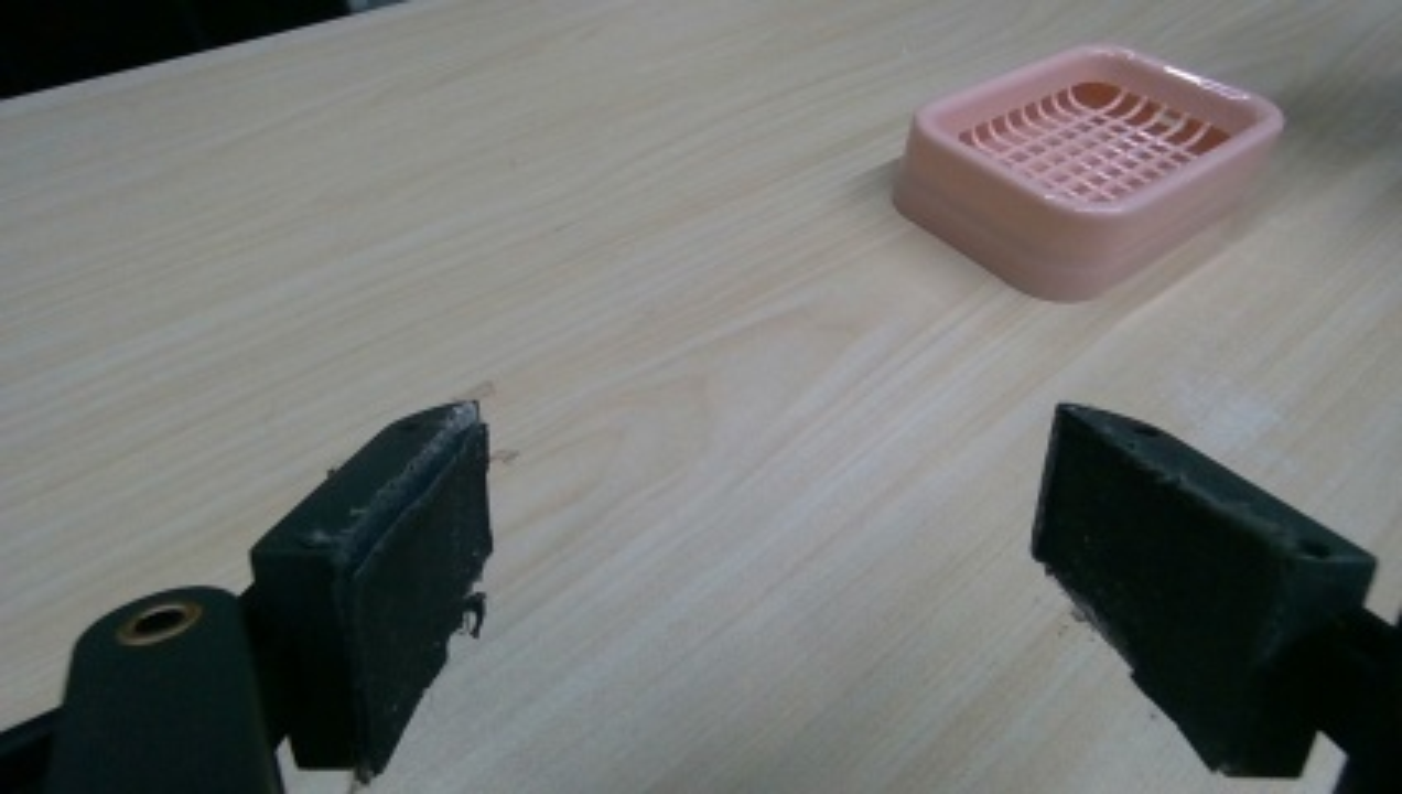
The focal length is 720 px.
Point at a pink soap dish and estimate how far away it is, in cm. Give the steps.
Location: (1072, 163)
Opposite edges: (916, 114), (1212, 219)
Size in pixels = sqrt((1212 - 916)**2 + (219 - 114)**2) = 314 px
Actual size ~ 11.4 cm
Distance from the camera = focal length * actual size / size in pixels = 720 * 11.4 / 314 = 26.1 cm
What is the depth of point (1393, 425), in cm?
20.5
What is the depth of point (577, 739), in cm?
14.9
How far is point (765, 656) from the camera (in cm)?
16.1
